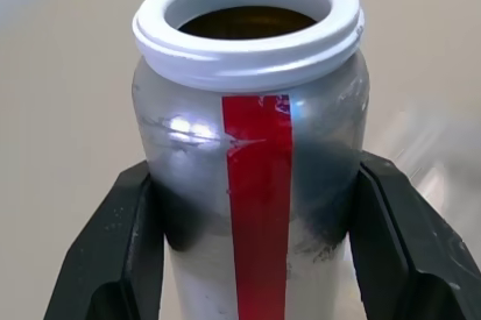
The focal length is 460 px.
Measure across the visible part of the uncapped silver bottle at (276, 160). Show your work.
Physical size ≈ 4.3 cm
Edge pixels: (148, 160), (359, 160)
Size in pixels = 359 − 148 = 211 px
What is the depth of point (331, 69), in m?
0.079
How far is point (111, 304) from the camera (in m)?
0.078
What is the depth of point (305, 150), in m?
0.082
